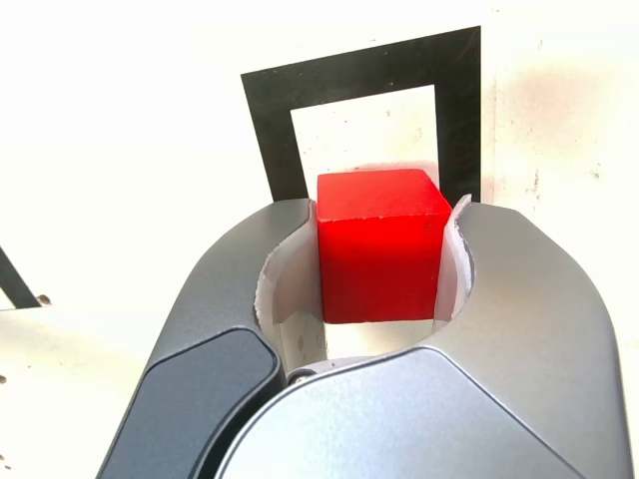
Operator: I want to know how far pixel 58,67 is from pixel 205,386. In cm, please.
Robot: ~17.8 centimetres
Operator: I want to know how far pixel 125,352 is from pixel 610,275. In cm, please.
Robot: ~29.0 centimetres
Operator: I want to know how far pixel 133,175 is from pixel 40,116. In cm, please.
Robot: ~5.0 centimetres
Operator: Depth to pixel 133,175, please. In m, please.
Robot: ~0.195 metres
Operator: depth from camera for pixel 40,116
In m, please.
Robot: ~0.186 metres
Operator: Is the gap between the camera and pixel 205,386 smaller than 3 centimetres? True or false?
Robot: False
